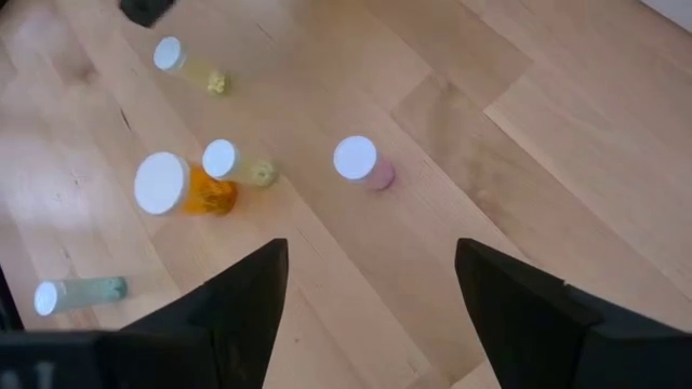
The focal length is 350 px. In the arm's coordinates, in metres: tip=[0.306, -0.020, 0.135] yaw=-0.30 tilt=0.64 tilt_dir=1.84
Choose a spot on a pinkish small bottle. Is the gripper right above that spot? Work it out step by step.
Pinkish small bottle: at (363, 166)
Spot straight below the gripper: (434, 252)
Offset right in the image ~ -0.031 m
Offset up in the image ~ 0.048 m
Image right, in the arm's axes = (cos(yaw), sin(yaw)) = (cos(-0.30), sin(-0.30)) = (0.955, -0.296)
Image up, in the arm's axes = (-sin(yaw), cos(yaw)) = (0.296, 0.955)
Move = offset right * image right + offset up * image up = -0.031 * (0.955, -0.296) + 0.048 * (0.296, 0.955) = (-0.015, 0.055) m
New position = tip + move = (0.306, -0.020) + (-0.015, 0.055) = (0.291, 0.035) m
Length of the move = sqrt((-0.015)**2 + 0.055**2) = 0.057 m
Lined up (within 0.02 m)? 0.057 >= 0.02, so no
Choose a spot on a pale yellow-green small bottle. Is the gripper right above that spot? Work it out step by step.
Pale yellow-green small bottle: at (190, 68)
Spot straight below the gripper: (434, 252)
Offset right in the image ~ -0.178 m
Offset up in the image ~ 0.144 m
Image right, in the arm's axes = (cos(yaw), sin(yaw)) = (cos(-0.30), sin(-0.30)) = (0.955, -0.296)
Image up, in the arm's axes = (-sin(yaw), cos(yaw)) = (0.296, 0.955)
Move = offset right * image right + offset up * image up = -0.178 * (0.955, -0.296) + 0.144 * (0.296, 0.955) = (-0.127, 0.190) m
New position = tip + move = (0.306, -0.020) + (-0.127, 0.190) = (0.179, 0.170) m
Length of the move = sqrt((-0.127)**2 + 0.190**2) = 0.229 m
Lined up (within 0.02 m)? 0.229 >= 0.02, so no
